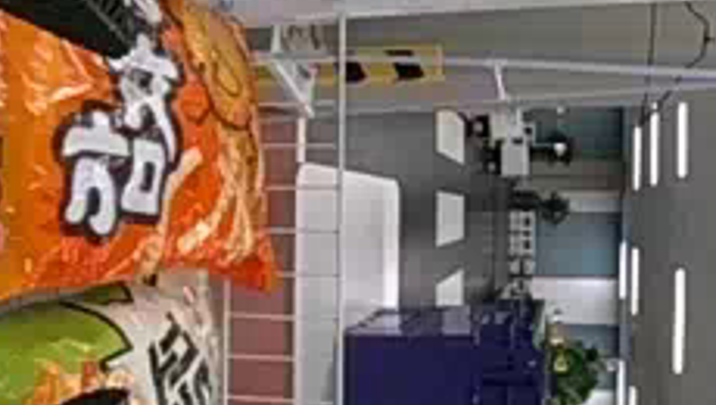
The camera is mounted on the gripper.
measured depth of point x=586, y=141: 365.9 in
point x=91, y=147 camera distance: 10.3 in
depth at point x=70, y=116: 10.0 in
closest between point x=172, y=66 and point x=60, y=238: point x=60, y=238
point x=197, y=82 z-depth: 12.8 in
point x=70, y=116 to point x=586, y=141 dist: 380.4 in
